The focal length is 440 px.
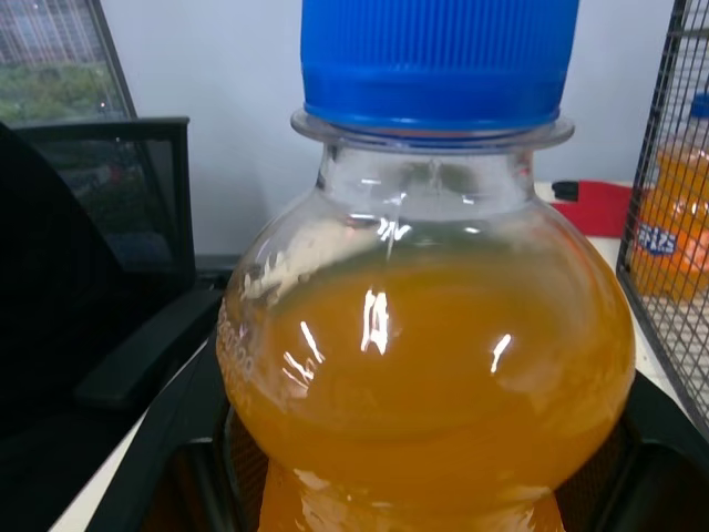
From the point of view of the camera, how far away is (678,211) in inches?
13.24

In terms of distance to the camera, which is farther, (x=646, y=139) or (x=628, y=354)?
(x=646, y=139)

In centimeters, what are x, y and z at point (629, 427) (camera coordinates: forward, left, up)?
(6.3, -4.0, -2.3)

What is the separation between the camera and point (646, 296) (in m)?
0.371

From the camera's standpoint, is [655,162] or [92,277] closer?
[655,162]

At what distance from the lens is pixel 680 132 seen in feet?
1.076

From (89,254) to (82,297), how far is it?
75mm

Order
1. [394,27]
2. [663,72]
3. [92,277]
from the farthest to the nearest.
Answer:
[92,277]
[663,72]
[394,27]

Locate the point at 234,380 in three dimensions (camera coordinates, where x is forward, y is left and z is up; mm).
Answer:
(63, 17, -16)

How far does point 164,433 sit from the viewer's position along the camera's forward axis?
0.061m

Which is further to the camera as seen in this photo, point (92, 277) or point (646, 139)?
point (92, 277)

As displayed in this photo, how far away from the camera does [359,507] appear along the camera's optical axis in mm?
63

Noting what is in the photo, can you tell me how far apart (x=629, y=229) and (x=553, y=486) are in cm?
39.8

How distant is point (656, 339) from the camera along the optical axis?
0.323 m

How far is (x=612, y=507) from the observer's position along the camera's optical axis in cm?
6.4

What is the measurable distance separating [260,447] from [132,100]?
1.083 metres

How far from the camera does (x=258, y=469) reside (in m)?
0.067

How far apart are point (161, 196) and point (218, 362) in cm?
77.7

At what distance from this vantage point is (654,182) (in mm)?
350

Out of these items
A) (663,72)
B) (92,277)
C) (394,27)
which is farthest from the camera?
(92,277)

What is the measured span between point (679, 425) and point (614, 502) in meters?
0.015

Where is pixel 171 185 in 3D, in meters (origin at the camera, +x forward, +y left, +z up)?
(0.754, 0.316, 0.141)

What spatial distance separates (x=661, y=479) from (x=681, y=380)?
0.290 metres
